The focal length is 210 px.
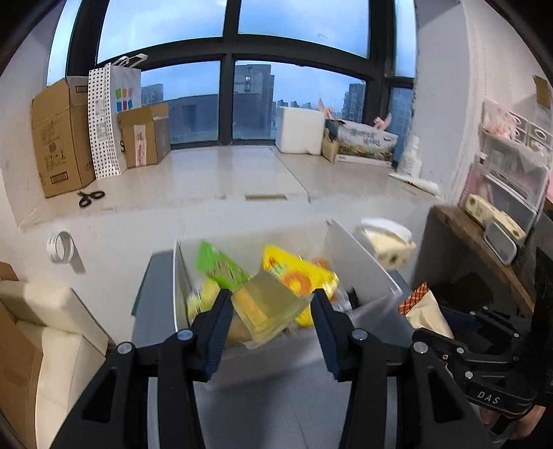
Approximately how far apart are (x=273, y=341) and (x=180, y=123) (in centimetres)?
93.7

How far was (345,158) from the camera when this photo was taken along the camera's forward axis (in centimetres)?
73.6

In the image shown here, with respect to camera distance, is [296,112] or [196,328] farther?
[296,112]

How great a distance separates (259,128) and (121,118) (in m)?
0.596

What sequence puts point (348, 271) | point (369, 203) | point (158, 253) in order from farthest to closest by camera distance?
point (369, 203), point (158, 253), point (348, 271)

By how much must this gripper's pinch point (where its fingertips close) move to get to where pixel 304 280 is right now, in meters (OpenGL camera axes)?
(0.048, -0.027, -0.181)

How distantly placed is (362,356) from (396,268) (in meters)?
0.473

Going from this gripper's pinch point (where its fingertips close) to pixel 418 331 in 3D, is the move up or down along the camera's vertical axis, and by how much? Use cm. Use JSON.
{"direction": "down", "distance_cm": 4.6}

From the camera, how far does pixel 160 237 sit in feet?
1.439

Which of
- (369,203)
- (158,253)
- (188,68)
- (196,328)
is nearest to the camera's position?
(196,328)

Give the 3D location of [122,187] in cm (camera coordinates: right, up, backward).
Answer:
(-41.2, 14.4, -46.4)

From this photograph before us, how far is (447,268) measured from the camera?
86.7cm

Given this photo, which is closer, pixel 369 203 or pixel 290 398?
pixel 290 398

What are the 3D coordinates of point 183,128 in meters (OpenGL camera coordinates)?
(-0.395, 0.492, -0.790)

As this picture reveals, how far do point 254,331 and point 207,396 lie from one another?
22.9 cm

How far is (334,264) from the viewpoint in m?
0.406

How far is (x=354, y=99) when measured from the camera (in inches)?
33.39

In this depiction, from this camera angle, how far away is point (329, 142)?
693mm

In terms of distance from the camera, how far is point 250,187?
47.1 centimetres

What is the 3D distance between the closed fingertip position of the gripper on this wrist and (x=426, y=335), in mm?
140

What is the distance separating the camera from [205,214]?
0.434 meters

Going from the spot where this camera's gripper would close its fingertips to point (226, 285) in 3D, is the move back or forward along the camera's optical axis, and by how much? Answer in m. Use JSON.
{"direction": "forward", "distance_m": 0.147}

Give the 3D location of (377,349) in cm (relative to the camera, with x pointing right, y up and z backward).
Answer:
(4.3, -4.5, -7.0)

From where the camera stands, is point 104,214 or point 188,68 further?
point 188,68

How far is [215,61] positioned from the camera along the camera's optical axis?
2.091 ft

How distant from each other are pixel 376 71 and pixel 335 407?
1245mm

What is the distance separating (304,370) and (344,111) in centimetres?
108.2
